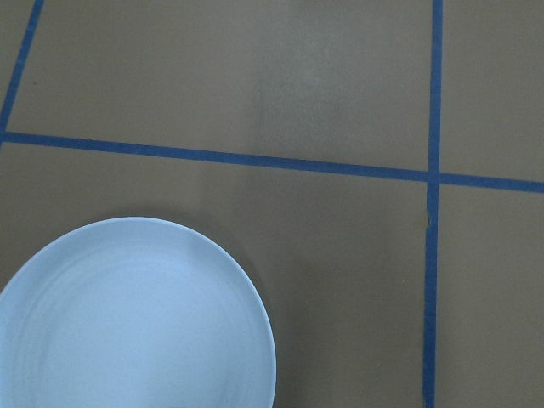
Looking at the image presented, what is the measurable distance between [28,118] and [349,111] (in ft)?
0.985

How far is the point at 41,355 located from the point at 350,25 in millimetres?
399

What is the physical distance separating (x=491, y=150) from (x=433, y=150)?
0.168 feet

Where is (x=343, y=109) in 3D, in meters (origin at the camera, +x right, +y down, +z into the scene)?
(0.065, -0.086, 0.361)

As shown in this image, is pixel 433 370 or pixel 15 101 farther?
pixel 15 101

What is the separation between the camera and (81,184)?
353 millimetres

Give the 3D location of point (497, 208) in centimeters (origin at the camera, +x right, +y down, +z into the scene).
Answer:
(19.3, 0.5, 33.7)

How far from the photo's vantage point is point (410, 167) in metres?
0.347

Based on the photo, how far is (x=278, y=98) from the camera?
0.365 meters

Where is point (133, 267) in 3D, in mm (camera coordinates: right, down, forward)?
(-117, 54, 329)

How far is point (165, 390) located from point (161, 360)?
0.074 feet

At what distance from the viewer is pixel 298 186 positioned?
0.347 meters

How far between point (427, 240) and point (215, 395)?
214 mm

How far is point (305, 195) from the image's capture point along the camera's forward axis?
34.5 centimetres

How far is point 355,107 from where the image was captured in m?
0.361

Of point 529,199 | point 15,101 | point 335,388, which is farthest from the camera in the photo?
point 15,101

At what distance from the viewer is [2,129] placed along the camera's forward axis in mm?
367

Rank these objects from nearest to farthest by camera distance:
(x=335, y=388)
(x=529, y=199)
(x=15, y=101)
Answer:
1. (x=335, y=388)
2. (x=529, y=199)
3. (x=15, y=101)

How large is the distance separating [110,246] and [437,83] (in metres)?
0.325

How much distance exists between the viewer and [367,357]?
1.031 ft

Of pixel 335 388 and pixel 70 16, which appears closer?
pixel 335 388

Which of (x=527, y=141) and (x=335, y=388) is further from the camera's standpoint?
(x=527, y=141)

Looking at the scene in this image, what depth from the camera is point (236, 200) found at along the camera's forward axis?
34.6cm
